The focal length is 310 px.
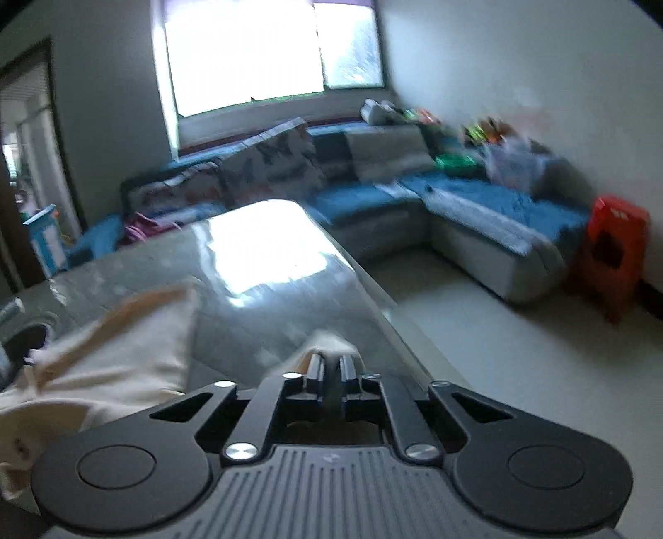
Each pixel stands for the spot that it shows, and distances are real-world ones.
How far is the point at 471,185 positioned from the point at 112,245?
2.043 meters

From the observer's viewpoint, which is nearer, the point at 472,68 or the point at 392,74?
the point at 472,68

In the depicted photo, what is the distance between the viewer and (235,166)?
173.2 centimetres

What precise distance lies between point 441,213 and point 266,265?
1327 millimetres

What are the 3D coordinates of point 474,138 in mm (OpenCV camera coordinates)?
(998, -1033, 1793)

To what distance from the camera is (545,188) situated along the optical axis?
1.385 meters

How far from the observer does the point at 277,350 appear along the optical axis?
0.276 metres

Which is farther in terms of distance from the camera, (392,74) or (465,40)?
(392,74)

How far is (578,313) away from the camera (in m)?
1.157

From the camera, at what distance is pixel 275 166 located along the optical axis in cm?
179.2

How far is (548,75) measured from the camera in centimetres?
113.5

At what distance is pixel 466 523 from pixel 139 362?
318 mm

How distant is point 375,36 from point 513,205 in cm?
241.6

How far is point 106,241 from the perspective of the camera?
4.158ft

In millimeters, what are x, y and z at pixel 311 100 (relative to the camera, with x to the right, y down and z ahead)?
(-173, -1692, 2422)

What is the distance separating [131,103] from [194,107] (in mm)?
863

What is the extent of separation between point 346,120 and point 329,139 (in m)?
0.593

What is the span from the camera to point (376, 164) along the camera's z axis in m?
1.970

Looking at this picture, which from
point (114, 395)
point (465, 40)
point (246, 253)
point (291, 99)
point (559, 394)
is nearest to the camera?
point (114, 395)

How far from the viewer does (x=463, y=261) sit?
4.889 ft

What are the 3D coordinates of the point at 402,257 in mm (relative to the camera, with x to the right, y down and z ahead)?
(422, -180, 1774)

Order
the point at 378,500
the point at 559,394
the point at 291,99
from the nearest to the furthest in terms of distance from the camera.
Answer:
the point at 378,500, the point at 559,394, the point at 291,99
